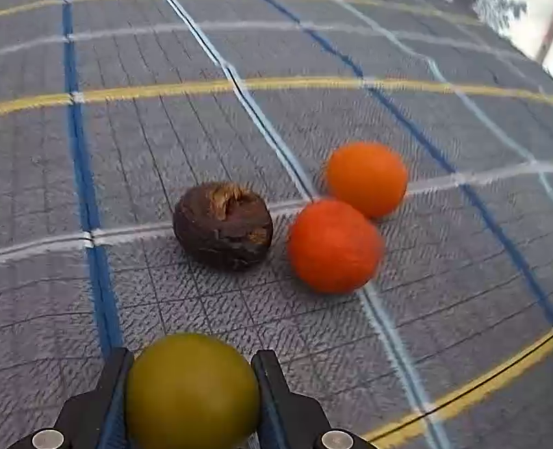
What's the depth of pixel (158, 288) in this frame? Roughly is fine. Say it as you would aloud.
fifteen centimetres
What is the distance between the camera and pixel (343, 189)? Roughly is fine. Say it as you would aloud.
nineteen centimetres
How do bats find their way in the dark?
Many bats make high-pitched calls and listen for the echoes.
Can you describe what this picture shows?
A gripper holds a round olive-green item above a grey checked cloth, where a shrivelled dark brown item, a red-orange one and an orange one are lying.
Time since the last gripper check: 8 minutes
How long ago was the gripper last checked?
8 minutes ago
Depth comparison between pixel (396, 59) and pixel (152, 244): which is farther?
pixel (396, 59)
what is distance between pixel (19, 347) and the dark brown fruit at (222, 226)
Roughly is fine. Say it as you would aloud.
eight centimetres
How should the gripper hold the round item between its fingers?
Use a gentle, even squeeze so it doesn't get bruised or slip out.
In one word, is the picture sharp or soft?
Soft
